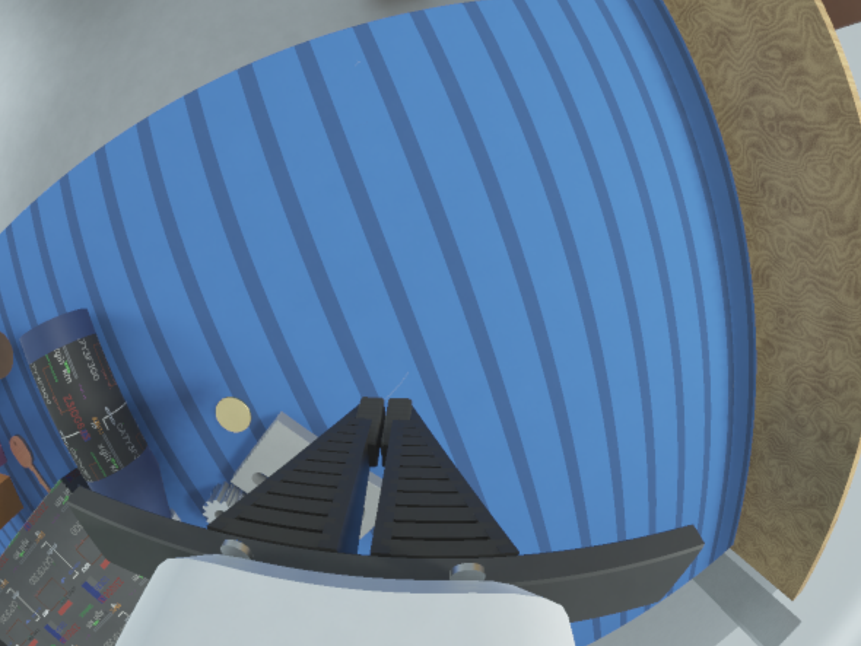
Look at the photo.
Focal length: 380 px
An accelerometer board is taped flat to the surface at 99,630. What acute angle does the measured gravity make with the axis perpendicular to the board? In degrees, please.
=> 25°
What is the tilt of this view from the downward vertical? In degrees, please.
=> 15°
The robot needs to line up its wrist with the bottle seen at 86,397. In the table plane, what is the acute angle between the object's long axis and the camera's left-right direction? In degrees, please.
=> 71°
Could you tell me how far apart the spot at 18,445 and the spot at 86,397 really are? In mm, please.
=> 152 millimetres
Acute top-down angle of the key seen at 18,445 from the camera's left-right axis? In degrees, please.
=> 59°
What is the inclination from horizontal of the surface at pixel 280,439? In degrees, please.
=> 0°
